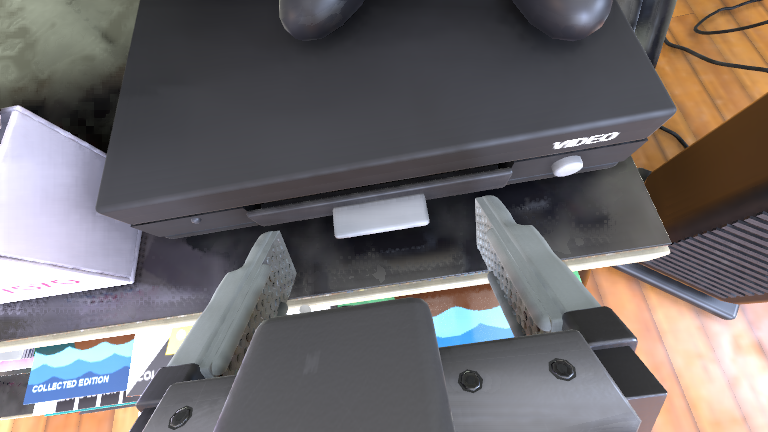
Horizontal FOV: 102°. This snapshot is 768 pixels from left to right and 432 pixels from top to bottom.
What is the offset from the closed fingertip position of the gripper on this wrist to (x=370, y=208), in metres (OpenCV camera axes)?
(-0.005, -0.015, 0.007)

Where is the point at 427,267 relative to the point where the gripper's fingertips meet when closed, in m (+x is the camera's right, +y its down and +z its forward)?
(0.027, 0.018, 0.020)

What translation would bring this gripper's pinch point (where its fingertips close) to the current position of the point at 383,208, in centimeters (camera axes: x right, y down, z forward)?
(0.2, -1.5, 0.6)

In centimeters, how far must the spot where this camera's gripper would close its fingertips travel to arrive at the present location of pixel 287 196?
5.2

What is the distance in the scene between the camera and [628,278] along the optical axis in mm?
479

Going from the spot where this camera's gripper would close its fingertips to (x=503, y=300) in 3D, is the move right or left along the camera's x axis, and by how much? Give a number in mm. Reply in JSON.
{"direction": "right", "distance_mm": 48}

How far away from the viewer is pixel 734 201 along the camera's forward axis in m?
0.292

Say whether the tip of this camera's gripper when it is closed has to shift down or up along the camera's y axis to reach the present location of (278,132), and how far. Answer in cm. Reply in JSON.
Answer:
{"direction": "up", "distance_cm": 5.2}

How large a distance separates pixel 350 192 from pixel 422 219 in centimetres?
4.2

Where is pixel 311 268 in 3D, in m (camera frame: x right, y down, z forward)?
(-0.043, 0.031, 0.186)

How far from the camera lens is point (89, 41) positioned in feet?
0.924

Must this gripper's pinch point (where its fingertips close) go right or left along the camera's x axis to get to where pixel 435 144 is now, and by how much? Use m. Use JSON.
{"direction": "right", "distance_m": 0.025}

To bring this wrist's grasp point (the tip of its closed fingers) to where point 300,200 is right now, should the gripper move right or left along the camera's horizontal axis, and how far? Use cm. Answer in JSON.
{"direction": "left", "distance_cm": 4.4}

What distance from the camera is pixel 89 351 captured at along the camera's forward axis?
1.097 ft

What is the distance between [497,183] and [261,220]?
0.129 m

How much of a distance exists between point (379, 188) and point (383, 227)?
23 millimetres

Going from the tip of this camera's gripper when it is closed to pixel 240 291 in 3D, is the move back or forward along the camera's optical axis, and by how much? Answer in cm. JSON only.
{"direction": "back", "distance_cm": 4.1}

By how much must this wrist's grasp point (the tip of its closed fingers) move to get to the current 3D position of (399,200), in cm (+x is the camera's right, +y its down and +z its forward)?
(1.0, -1.9, 0.7)

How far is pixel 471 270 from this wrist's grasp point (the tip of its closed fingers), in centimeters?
5.7

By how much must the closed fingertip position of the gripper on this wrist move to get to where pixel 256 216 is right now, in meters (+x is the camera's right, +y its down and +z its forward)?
(-0.066, -0.011, 0.009)
